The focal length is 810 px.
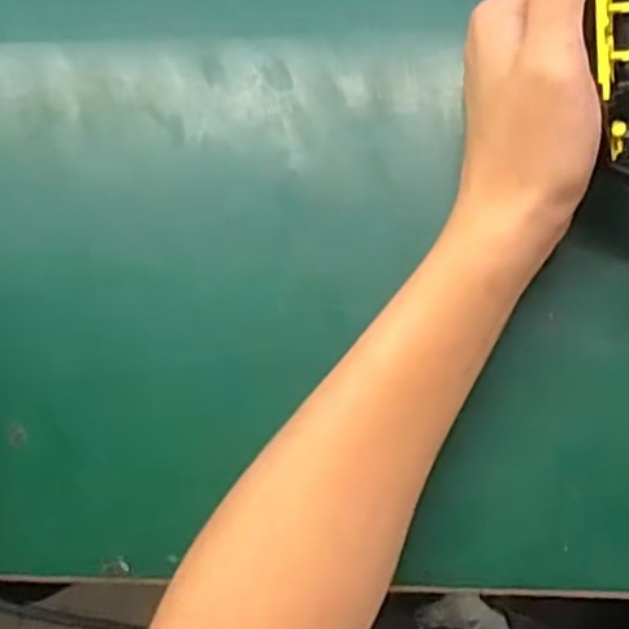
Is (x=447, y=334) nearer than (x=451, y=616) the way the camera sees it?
Yes

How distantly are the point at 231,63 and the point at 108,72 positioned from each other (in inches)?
2.33

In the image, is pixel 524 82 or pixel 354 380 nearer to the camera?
pixel 524 82

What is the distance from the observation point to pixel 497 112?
0.283 meters

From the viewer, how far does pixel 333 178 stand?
369 mm

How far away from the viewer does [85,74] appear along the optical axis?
393 mm

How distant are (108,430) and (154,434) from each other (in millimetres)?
22

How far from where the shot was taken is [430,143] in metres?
0.360

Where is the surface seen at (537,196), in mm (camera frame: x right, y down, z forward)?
(81, -42, 284)

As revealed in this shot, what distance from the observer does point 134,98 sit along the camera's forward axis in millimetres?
386

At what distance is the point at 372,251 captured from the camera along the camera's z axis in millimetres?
364

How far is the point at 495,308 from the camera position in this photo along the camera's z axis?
0.995 feet

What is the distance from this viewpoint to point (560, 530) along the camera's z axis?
34.4 cm

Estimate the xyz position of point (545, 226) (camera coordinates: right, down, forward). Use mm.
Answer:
(85, -32, 290)

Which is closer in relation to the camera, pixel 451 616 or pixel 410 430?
pixel 410 430

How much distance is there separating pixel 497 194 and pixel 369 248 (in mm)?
89

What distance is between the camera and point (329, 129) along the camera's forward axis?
0.372 m

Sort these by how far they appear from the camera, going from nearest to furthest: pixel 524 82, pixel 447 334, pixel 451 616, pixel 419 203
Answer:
pixel 524 82
pixel 447 334
pixel 419 203
pixel 451 616

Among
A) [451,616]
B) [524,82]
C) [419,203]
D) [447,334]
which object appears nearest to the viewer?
[524,82]

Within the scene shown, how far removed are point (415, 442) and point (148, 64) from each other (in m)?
0.215

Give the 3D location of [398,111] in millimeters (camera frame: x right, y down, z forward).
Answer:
(39, -93, 365)

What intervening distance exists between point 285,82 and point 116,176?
0.293 ft

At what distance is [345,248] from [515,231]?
0.318 ft
